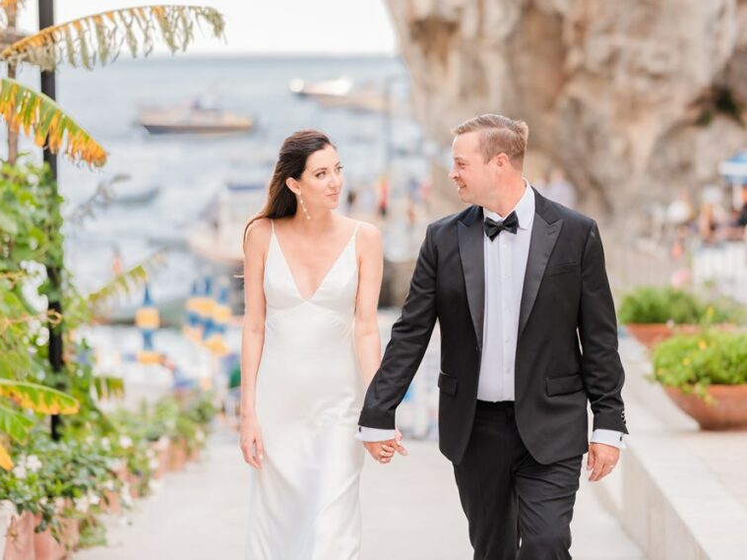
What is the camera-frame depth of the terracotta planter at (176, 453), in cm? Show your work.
Opposite edges: (178, 439), (177, 471)
Physical size parallel to the image plane ≈ 28.2 cm
Size in the image = √((178 − 177)² + (471 − 439)²) = 32 px
Focal length ≈ 1350 px
Depth = focal length × physical size ÷ size in the image = 1350 × 28.2 ÷ 32 = 1189.7 cm
